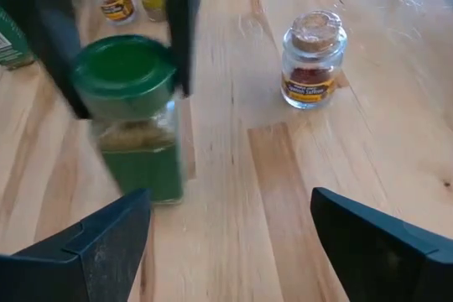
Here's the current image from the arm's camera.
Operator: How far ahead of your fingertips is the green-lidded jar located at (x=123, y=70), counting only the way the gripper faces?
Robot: Around 2.1 cm
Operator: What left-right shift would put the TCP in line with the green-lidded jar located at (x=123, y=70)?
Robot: 4.5 cm to the left
